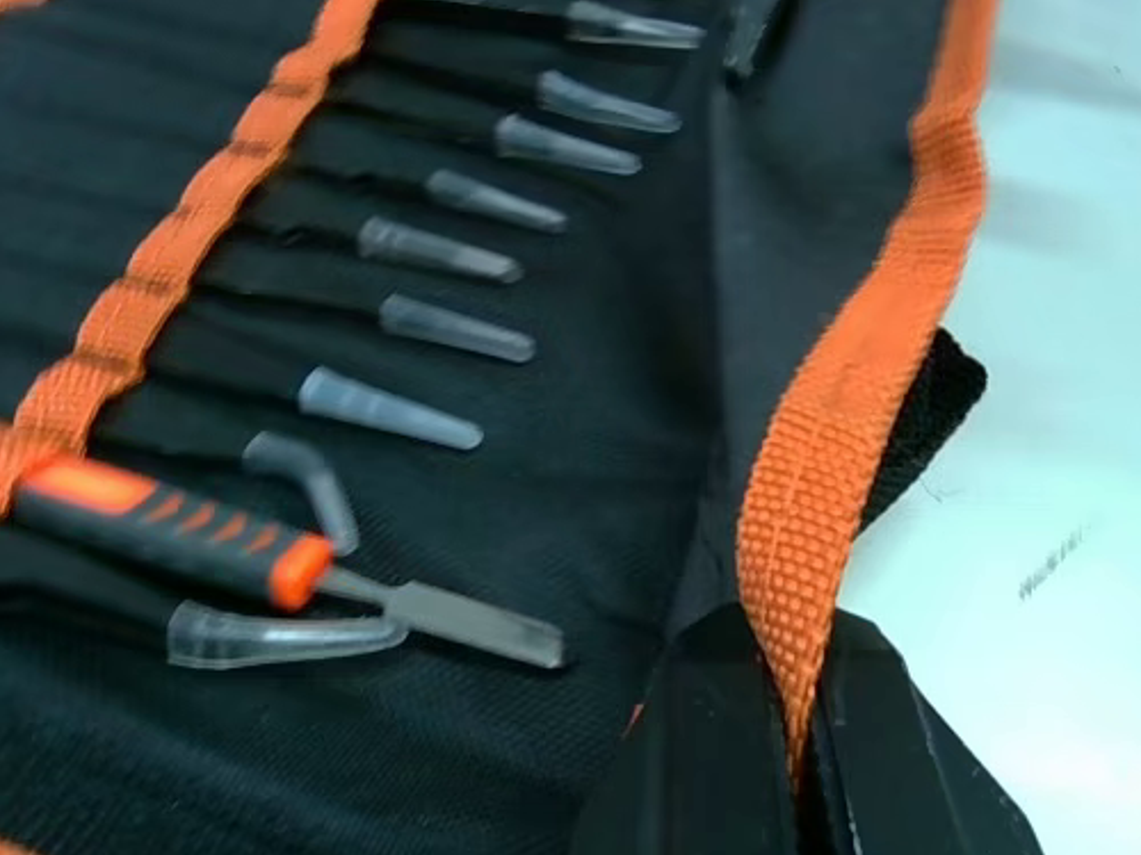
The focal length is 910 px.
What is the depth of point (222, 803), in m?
0.098
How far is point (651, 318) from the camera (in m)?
0.144
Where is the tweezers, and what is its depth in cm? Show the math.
Position in the image: (443, 329)
Edges: (210, 257), (525, 335)
Size in pixels = √((525 - 210)² + (335 - 257)²) = 325 px
Physical size ≈ 5.3 cm
Distance from the camera = focal length · physical size / size in pixels = 910 · 5.3 / 325 = 14.8 cm
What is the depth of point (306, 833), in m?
0.097
